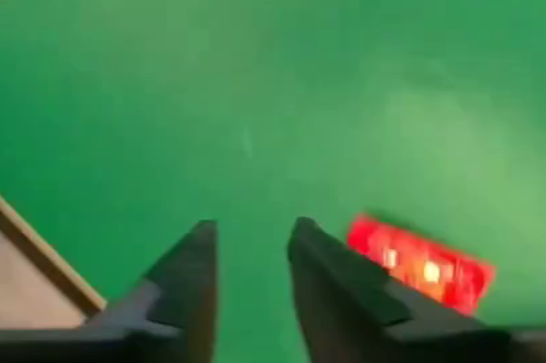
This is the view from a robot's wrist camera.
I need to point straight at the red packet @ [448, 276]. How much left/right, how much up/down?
That's 11.6 cm to the right and 8.6 cm down.
